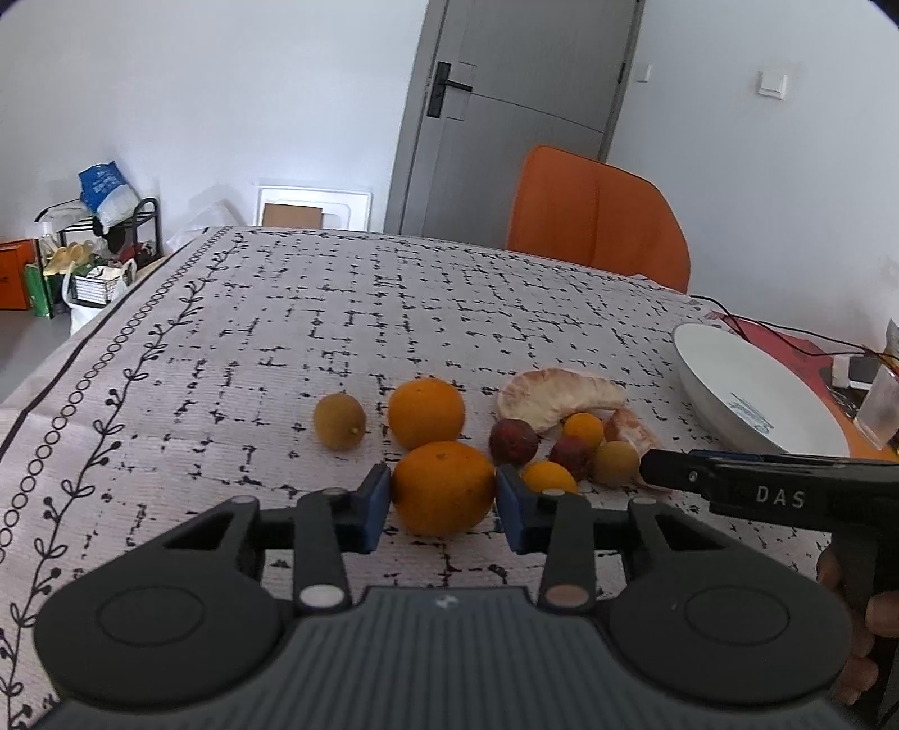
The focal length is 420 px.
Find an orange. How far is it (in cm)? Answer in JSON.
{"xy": [441, 487], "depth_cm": 14.2}
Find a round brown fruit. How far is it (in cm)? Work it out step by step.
Pixel: (513, 442)
Edges: (489, 439), (538, 445)
Size in the image = sqrt((538 - 489)^2 + (445 - 439)^2) = 49 px
Real size: about 2.5 cm
Distance = focal length * real size / size in the image = 420 * 2.5 / 49 = 21.4 cm
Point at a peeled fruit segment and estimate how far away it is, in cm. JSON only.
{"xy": [541, 398], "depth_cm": 23.8}
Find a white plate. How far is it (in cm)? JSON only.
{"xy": [747, 396], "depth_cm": 32.7}
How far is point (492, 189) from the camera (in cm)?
158.3
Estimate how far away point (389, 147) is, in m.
1.436
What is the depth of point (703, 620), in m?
0.047
